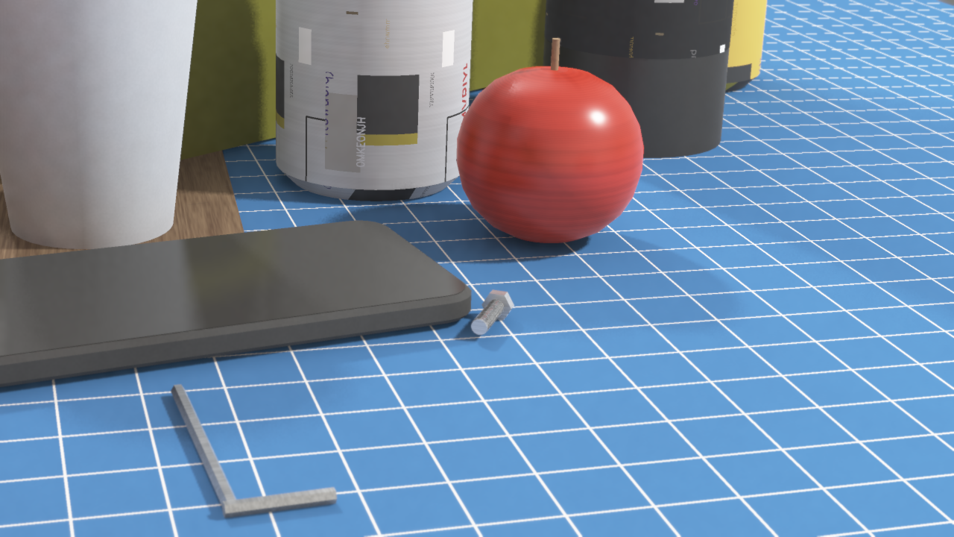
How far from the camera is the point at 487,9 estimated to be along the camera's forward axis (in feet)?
2.412

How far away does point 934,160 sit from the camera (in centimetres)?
66.2

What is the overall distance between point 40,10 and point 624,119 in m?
0.183

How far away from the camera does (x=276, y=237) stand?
50.6 centimetres

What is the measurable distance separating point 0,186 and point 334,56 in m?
0.127

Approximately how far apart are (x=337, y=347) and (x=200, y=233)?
10.4 cm

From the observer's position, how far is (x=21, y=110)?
49.6 cm

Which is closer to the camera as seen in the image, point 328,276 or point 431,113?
point 328,276

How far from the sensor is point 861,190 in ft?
2.024

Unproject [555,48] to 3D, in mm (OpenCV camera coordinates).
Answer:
(25, -71, 527)

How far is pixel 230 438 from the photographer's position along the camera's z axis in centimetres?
39.3

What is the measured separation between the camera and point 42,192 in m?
0.506

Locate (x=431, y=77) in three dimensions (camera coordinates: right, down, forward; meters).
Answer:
(-0.016, -0.066, 0.566)

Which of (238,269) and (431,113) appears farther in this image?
(431,113)

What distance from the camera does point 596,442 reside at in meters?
0.398

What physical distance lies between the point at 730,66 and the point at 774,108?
3.1 centimetres

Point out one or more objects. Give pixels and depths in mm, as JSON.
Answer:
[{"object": "bolt", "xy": [492, 311], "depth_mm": 464}]

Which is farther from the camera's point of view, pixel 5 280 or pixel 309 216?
pixel 309 216
